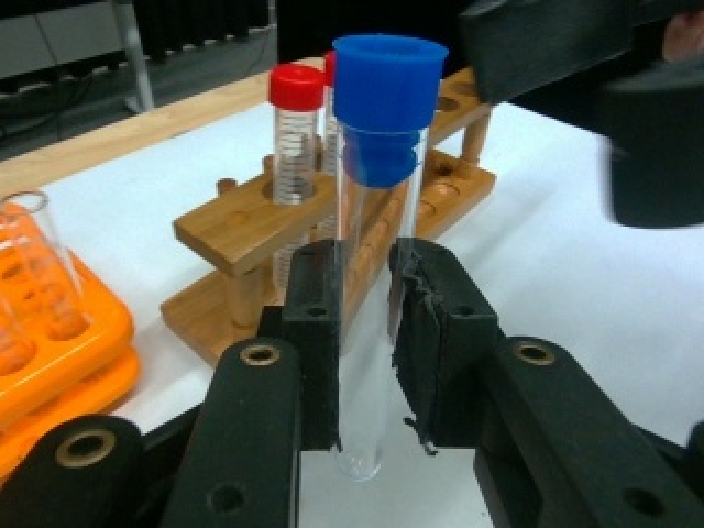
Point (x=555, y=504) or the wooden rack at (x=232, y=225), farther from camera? wooden rack at (x=232, y=225)
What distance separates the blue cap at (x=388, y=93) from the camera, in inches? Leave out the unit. 2.2
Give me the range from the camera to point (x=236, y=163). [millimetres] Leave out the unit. 372
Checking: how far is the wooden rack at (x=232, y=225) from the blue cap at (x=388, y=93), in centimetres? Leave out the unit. 13.2
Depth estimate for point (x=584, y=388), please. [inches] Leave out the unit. 2.6
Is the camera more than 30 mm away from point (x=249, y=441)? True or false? True.
